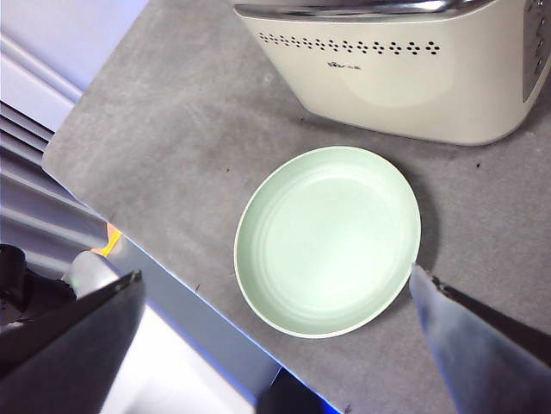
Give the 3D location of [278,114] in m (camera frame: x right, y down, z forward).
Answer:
(-0.005, -0.121, 0.513)

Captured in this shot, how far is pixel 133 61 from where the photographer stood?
0.76 metres

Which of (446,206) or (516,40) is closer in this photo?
(516,40)

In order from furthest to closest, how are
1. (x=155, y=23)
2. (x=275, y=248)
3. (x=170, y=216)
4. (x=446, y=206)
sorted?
(x=155, y=23)
(x=170, y=216)
(x=275, y=248)
(x=446, y=206)

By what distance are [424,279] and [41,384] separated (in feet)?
0.35

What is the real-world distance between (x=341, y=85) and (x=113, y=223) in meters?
0.41

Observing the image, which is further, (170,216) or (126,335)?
(170,216)

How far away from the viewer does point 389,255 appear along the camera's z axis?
361 millimetres

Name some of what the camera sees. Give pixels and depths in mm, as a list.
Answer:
- toaster (405,70): 293 mm
- plate (327,237): 398 mm

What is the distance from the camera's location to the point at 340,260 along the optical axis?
1.253ft

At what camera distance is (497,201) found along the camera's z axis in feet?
1.11

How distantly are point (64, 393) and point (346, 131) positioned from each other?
40.1 cm

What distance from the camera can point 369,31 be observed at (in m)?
0.27

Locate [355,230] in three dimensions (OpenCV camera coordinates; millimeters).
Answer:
(73, 25, 387)

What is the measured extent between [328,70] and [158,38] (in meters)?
0.53

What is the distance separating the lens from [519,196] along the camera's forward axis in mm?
333

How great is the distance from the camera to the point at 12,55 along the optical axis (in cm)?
122.1

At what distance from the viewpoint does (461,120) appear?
32.4 cm
